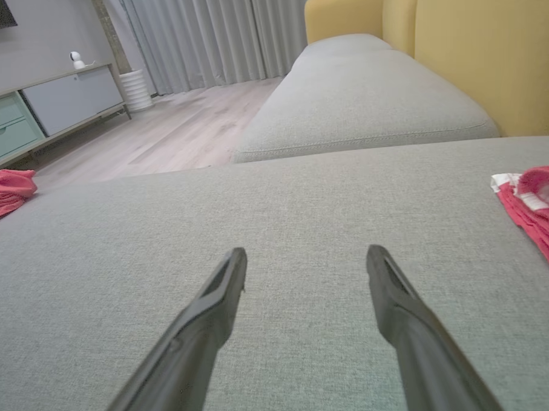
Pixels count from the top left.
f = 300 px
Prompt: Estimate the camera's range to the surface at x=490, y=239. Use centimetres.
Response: ~21.3 cm

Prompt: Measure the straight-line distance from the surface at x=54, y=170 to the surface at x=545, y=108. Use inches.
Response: ~96.8 in

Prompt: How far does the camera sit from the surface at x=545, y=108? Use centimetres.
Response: ~46.0 cm

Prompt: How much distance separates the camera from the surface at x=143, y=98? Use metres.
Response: ~3.286 m

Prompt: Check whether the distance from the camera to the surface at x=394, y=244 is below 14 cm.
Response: nope

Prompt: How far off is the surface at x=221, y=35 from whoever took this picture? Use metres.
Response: ~3.544 m

